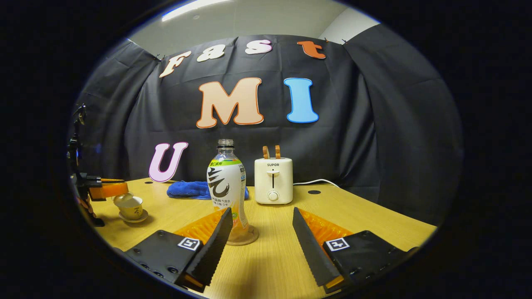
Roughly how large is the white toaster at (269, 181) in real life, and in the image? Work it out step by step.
Actual size ≈ 12.1 cm
Edges: (254, 181), (292, 181)
Apparent size = 292 - 254 = 38 px
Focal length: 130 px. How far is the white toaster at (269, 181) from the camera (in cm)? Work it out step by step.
Distance = focal length · actual size / apparent size = 130 · 12.1 / 38 = 41.4 cm
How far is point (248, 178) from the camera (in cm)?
68.2
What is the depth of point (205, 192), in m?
0.46
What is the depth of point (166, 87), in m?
0.72
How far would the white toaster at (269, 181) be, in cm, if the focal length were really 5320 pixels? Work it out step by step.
Distance = focal length · actual size / apparent size = 5320 · 12.1 / 38 = 1694.0 cm
